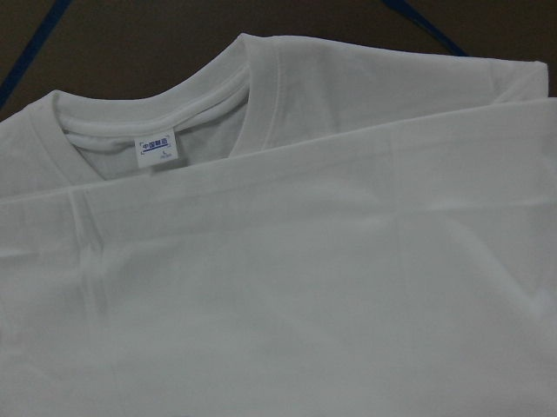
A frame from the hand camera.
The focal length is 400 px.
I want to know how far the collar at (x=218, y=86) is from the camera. Roughly 29.0 cm
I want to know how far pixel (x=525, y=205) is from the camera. Roughly 27.9 cm
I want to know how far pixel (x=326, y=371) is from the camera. Roughly 30.4 cm
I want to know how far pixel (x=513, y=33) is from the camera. Roughly 27.4 cm
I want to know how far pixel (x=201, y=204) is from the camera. Roughly 30.1 cm
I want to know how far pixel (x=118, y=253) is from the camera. Roughly 31.1 cm
